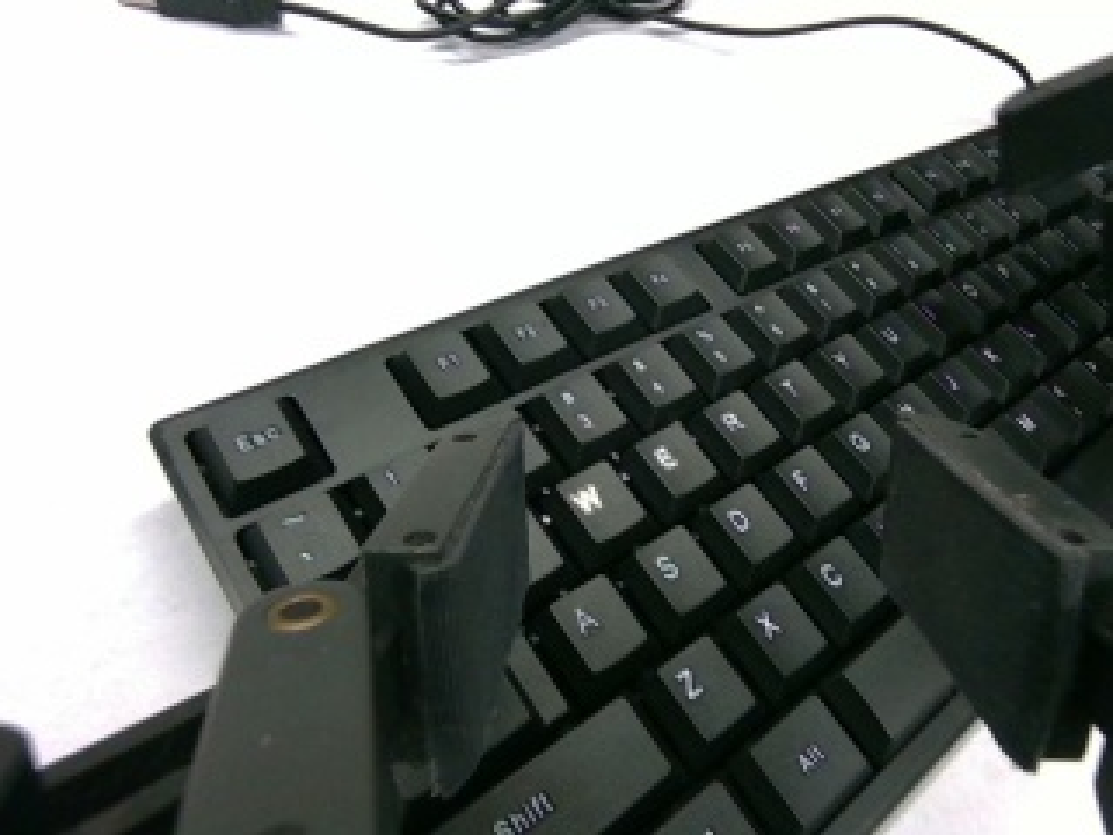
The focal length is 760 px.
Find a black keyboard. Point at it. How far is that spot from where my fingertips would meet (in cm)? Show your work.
Where the fingertips would meet: at (711, 468), depth ≈ 11.4 cm
Black keyboard: at (732, 704), depth ≈ 12.9 cm
Forward = object depth − fingertip depth = 12.9 − 11.4 = 1.5 cm
Right of the fingertips ≈ 0.5 cm
Down from the fingertips ≈ 4.1 cm
Distance = √(forward² + right² + down²) = √(1.5² + 0.5² + 4.1²) = 4.4 cm
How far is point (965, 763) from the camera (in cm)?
15.3
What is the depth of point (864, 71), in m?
0.321
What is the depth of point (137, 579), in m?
0.135
